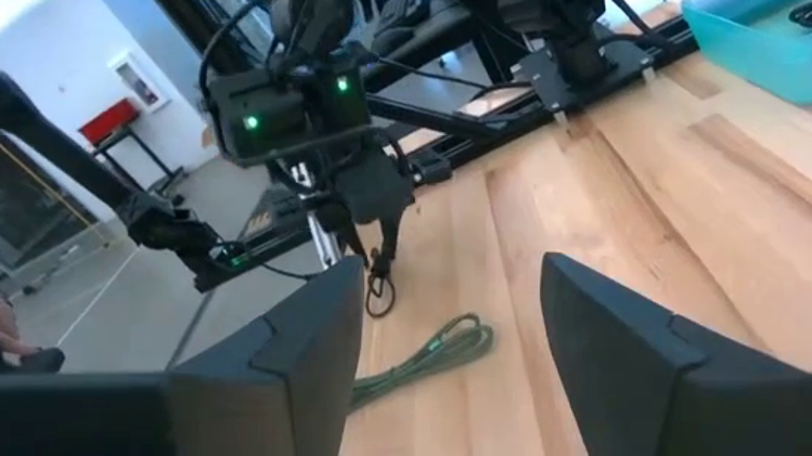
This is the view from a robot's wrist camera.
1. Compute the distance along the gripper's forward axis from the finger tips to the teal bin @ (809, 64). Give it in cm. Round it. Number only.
28
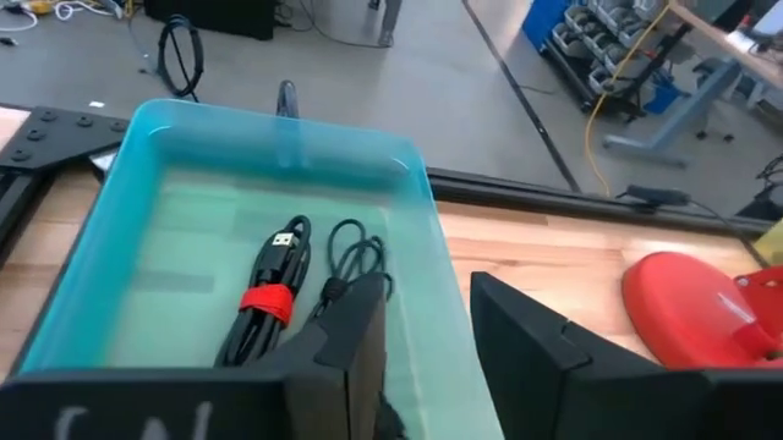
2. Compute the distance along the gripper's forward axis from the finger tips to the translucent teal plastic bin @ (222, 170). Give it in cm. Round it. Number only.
20
